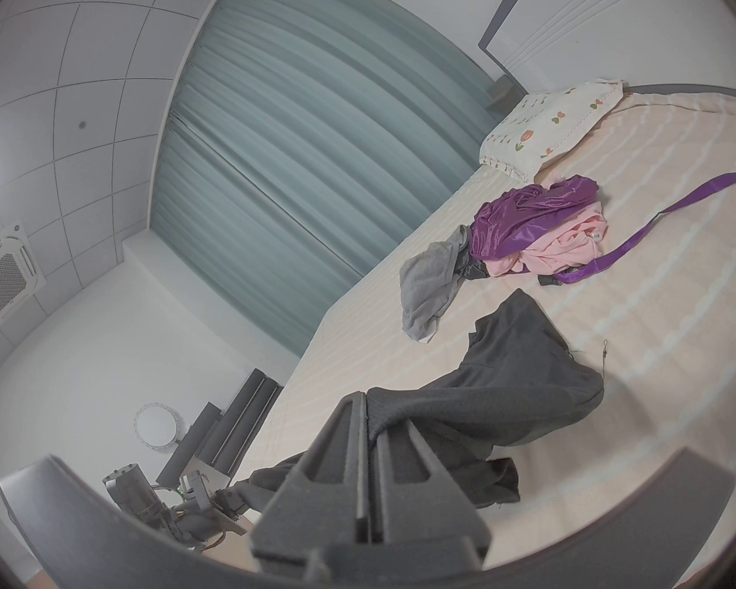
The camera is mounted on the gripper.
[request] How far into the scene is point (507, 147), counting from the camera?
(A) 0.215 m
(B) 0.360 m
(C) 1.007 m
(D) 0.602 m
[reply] (D)
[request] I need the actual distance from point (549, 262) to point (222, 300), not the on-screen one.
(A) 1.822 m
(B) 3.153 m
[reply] (B)
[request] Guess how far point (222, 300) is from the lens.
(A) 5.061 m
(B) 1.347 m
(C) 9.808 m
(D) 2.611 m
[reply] (D)
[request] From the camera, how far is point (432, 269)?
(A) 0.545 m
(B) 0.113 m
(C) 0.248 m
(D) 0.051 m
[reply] (A)
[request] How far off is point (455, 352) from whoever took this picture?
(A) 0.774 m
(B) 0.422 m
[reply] (B)
